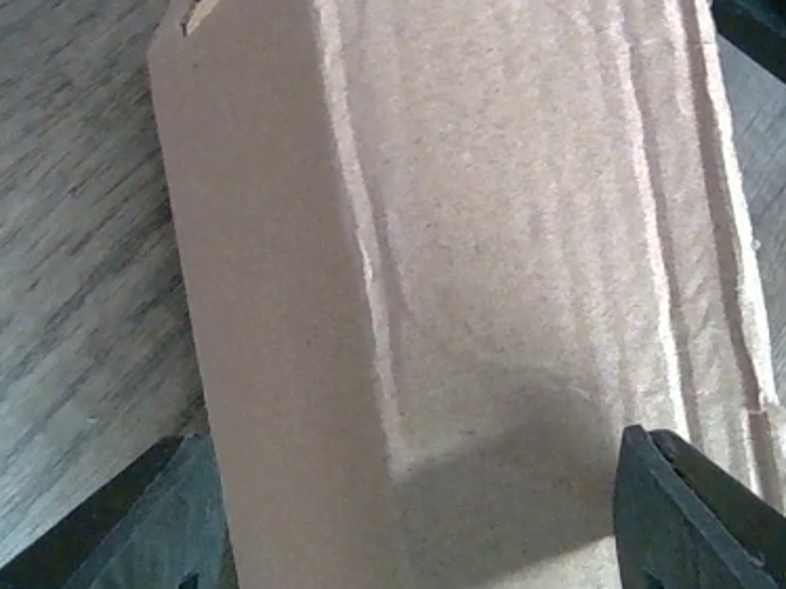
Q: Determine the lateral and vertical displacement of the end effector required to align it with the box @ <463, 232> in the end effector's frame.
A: Correction is 0.5 centimetres right and 2.4 centimetres up.
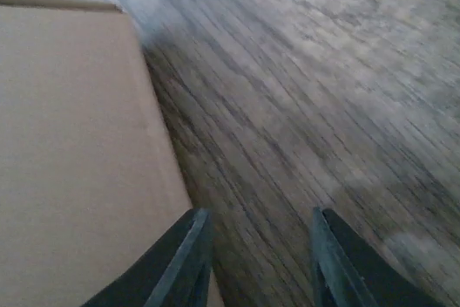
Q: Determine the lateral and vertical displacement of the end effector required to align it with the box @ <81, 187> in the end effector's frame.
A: Correction is 5.3 centimetres left and 0.7 centimetres up.
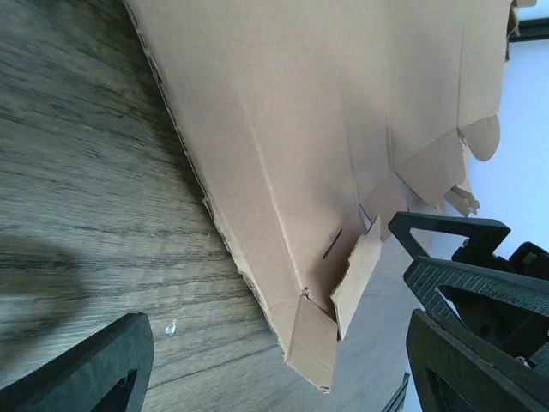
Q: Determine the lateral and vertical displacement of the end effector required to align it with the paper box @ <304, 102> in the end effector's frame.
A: Correction is 1.3 centimetres right and 4.8 centimetres up.
